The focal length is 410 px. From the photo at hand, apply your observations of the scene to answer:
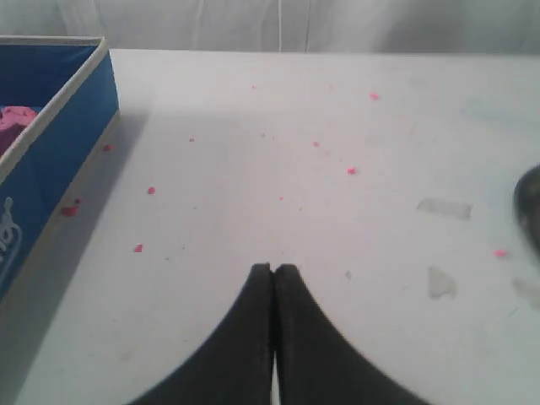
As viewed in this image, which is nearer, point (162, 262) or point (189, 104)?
point (162, 262)

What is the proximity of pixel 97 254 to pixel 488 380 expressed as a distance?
29.4cm

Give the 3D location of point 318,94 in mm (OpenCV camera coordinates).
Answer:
(69, -127, 584)

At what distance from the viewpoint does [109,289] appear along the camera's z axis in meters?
0.305

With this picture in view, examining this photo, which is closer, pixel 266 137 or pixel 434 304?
pixel 434 304

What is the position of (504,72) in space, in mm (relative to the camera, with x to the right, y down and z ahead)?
(385, -182, 686)

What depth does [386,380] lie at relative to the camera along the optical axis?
0.065 metres

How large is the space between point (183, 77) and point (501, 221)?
442mm

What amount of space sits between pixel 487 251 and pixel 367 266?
112 mm

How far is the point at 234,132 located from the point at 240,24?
33.1cm

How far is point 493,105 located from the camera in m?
0.590

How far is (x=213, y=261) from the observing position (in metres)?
0.332

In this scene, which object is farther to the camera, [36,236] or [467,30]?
[467,30]

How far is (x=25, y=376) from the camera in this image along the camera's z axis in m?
0.252

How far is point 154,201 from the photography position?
38.5 centimetres

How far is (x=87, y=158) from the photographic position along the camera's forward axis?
416mm

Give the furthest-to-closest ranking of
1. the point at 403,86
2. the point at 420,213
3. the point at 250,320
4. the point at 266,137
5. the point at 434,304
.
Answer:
the point at 403,86 → the point at 266,137 → the point at 420,213 → the point at 434,304 → the point at 250,320

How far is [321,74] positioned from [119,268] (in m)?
0.436

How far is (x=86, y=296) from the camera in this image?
0.983 feet

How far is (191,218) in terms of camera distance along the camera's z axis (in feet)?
1.213

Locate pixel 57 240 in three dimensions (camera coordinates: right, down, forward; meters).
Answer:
(-0.171, 0.046, 0.339)

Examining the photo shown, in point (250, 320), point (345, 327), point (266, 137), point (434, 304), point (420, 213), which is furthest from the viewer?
point (266, 137)

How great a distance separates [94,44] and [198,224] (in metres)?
0.235
